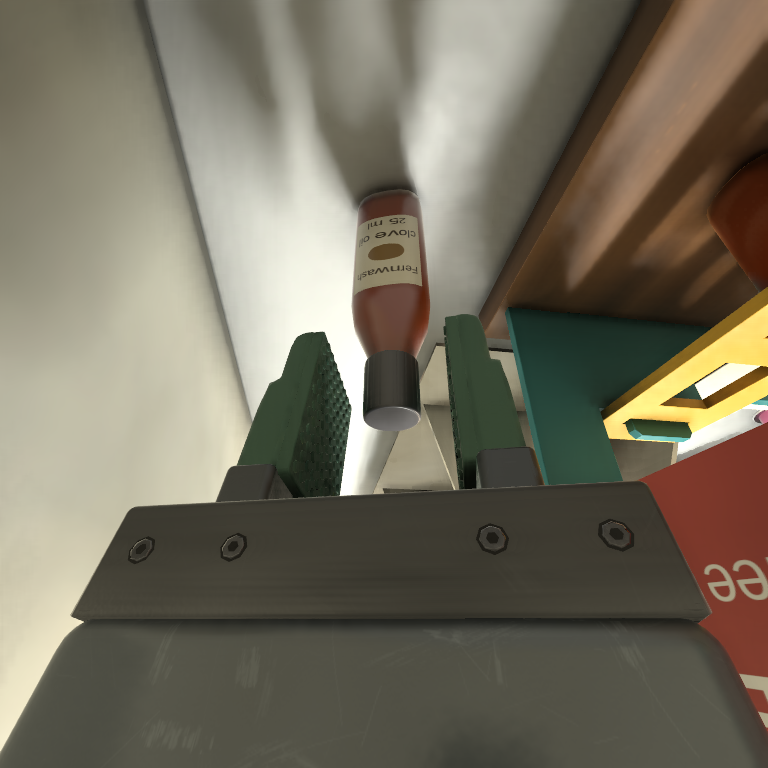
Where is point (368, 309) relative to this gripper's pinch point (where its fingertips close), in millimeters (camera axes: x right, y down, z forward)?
(-8, -21, 4)

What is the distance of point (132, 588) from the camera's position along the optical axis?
0.063 metres

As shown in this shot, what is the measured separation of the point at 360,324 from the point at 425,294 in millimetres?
26

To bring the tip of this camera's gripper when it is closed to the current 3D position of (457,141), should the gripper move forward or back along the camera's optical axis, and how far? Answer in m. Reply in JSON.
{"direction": "forward", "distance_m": 0.023}

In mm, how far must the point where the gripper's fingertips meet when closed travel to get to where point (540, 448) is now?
81

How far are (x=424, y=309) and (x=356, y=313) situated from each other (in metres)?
0.025

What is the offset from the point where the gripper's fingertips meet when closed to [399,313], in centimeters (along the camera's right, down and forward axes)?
(0.2, -1.9, 0.0)

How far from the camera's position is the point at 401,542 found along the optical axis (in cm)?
6.1

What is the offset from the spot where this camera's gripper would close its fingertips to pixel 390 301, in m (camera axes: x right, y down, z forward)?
(-0.001, -0.023, 0.003)

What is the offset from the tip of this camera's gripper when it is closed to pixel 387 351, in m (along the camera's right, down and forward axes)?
(-0.002, -0.005, -0.007)

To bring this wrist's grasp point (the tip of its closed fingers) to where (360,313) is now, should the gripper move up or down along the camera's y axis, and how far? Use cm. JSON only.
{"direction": "up", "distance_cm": 2.0}

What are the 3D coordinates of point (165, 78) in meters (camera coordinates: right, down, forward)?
(-0.078, -0.109, 0.136)

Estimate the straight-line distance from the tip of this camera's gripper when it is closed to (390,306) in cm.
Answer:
2.2

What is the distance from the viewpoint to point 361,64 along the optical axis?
0.435 feet

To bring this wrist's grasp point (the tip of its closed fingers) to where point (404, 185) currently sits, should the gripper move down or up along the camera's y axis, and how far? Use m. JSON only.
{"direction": "up", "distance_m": 0.083}

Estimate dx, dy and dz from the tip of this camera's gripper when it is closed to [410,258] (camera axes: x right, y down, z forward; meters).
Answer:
(0.007, -0.042, 0.013)

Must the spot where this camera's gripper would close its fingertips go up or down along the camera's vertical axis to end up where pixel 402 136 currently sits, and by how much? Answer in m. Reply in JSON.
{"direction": "up", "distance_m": 0.093}

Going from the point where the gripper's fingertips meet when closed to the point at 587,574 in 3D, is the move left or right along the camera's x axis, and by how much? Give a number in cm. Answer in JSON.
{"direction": "right", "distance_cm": 2.5}

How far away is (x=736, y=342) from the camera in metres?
0.131

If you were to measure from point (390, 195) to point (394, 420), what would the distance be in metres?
0.104
